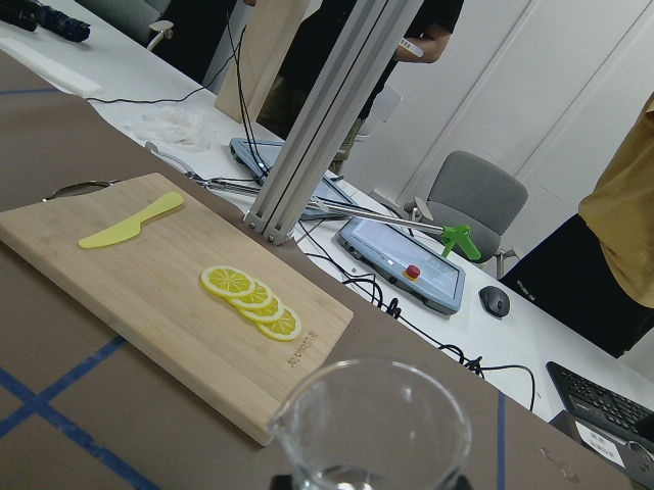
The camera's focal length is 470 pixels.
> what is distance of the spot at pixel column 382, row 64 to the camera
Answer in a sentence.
Along the camera's viewing axis, the spot at pixel column 382, row 64 is 549 mm out.
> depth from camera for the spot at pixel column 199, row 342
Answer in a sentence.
The z-distance from the camera to the spot at pixel column 199, row 342 is 437 mm.
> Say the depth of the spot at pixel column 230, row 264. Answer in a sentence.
The photo places the spot at pixel column 230, row 264 at a depth of 555 mm.
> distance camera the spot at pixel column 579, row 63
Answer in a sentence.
In camera coordinates, the spot at pixel column 579, row 63 has a depth of 2133 mm.
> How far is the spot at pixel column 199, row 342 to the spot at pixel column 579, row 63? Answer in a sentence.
The straight-line distance between the spot at pixel column 199, row 342 and the spot at pixel column 579, row 63 is 2298 mm.
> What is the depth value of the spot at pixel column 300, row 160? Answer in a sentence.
From the viewpoint of this photo, the spot at pixel column 300, row 160 is 612 mm away.
